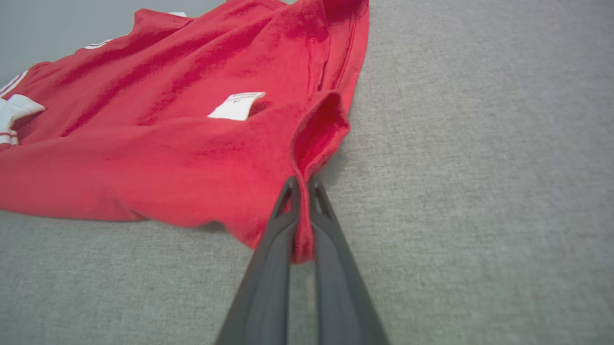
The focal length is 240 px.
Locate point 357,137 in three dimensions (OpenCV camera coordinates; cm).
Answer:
(3.0, -1.8, 13.1)

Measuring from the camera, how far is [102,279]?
11.5cm

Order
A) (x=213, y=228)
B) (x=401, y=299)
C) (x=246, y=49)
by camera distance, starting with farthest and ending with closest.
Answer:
(x=246, y=49) → (x=213, y=228) → (x=401, y=299)

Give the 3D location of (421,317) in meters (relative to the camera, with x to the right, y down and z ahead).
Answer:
(0.044, 0.056, 0.086)

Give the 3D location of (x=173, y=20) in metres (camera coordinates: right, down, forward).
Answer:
(-0.137, -0.157, 0.240)

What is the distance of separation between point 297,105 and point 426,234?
86 mm

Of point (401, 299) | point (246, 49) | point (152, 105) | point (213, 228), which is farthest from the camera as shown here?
point (246, 49)

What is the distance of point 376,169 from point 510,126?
0.076m

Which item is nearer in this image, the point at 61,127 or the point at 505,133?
the point at 505,133

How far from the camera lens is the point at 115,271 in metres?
0.116

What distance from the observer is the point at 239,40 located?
18.8 cm

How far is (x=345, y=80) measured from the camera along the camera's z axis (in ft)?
0.499

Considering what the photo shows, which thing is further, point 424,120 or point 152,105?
point 152,105

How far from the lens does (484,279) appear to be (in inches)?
3.46

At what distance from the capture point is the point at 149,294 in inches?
4.22

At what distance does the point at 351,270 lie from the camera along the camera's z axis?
0.204 ft

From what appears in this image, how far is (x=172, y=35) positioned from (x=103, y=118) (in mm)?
105

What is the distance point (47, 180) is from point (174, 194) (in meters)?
0.101

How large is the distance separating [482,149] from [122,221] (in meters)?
0.197

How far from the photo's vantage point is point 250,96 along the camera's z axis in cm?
14.5

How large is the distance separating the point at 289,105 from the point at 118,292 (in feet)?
0.414

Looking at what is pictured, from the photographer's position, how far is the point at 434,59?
15.7 centimetres

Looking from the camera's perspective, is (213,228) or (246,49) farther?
(246,49)
